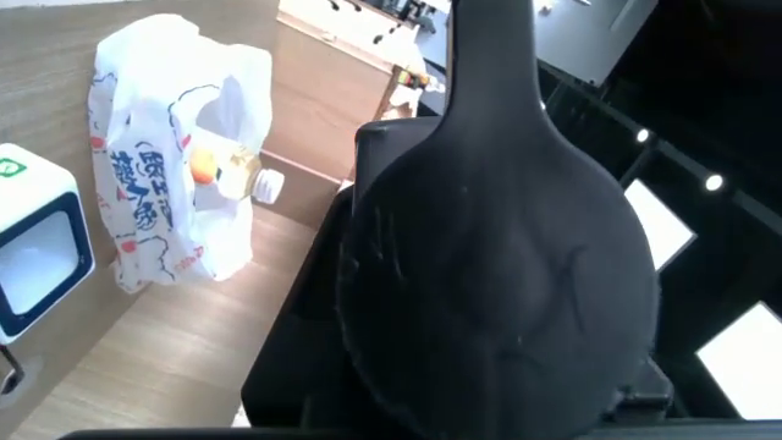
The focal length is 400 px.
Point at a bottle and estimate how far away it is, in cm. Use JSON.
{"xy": [229, 172], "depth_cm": 43.8}
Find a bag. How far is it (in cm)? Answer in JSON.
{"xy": [177, 81], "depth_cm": 34.7}
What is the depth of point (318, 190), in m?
0.90
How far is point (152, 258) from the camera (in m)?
0.43
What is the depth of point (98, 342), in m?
0.56
